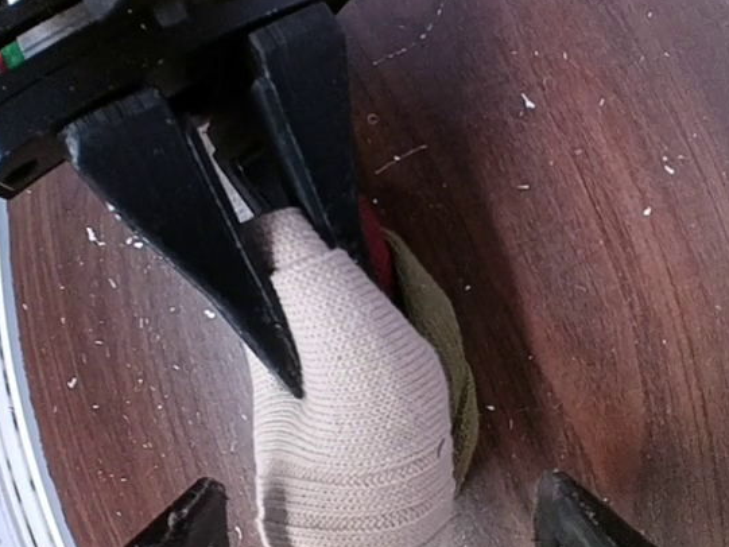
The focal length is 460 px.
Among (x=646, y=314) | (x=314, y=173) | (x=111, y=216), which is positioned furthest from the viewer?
(x=111, y=216)

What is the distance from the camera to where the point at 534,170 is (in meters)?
0.126

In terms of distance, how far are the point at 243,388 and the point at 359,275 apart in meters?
0.083

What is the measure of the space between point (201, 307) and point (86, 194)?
99 mm

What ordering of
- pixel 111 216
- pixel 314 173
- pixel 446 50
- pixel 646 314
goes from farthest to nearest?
pixel 111 216 > pixel 446 50 > pixel 646 314 > pixel 314 173

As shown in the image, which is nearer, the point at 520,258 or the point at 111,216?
the point at 520,258

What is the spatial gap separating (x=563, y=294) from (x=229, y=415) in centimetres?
12.1

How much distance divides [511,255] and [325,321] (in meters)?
0.063

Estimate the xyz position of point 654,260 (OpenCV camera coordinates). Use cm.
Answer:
(8.2, -0.3, 11.2)

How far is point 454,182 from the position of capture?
0.135m

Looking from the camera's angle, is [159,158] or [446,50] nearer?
[159,158]

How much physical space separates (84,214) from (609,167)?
0.226 metres

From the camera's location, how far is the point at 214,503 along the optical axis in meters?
0.091

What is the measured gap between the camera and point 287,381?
10.0cm

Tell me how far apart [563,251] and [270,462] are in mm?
97

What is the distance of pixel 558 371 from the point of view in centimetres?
12.0

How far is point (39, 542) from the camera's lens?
0.678ft

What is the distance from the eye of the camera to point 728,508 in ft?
0.316

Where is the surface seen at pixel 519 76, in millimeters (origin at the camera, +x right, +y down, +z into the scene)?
(48, -62, 129)

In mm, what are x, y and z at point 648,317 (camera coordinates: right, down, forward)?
(80, 13, 112)

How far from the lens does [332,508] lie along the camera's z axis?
3.55 inches

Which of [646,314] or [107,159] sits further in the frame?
[646,314]

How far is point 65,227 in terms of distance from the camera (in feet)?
0.668
